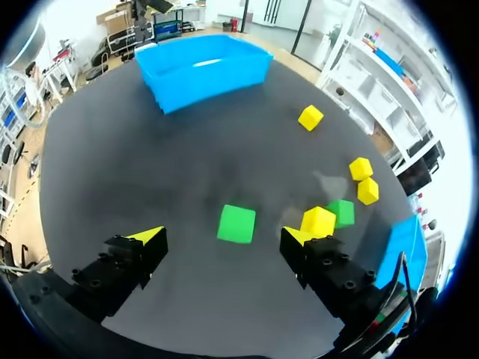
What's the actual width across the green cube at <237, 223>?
Approximately 30 mm.
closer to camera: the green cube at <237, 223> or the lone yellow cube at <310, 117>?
The green cube is nearer the lens.
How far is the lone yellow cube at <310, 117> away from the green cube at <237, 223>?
My estimate is 202 mm.
